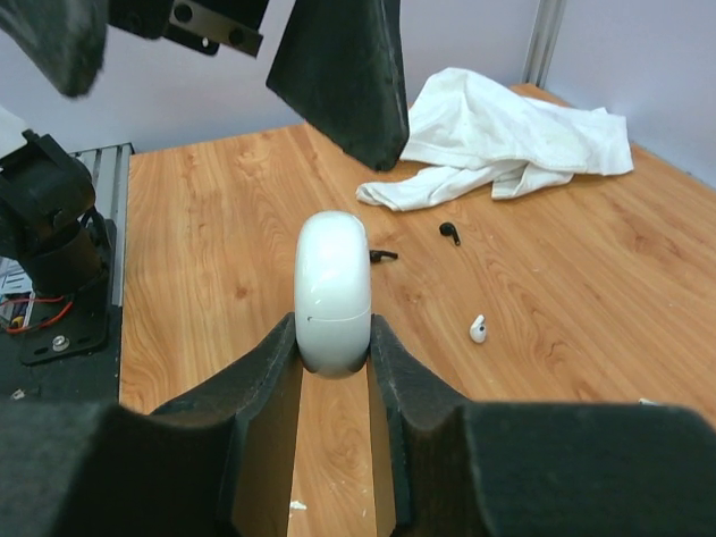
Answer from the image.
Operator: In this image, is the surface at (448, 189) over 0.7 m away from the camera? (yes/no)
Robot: no
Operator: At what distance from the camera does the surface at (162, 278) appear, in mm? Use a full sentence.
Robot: The surface at (162, 278) lies at roughly 462 mm from the camera.
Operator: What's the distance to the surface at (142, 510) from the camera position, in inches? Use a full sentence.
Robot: The distance from the camera to the surface at (142, 510) is 1.6 in.
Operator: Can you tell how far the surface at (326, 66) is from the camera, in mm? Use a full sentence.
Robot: The distance between the lens and the surface at (326, 66) is 135 mm.
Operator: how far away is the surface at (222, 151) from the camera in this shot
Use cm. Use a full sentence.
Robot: The estimated depth of the surface at (222, 151) from the camera is 65.5 cm.
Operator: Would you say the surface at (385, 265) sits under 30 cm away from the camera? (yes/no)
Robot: no
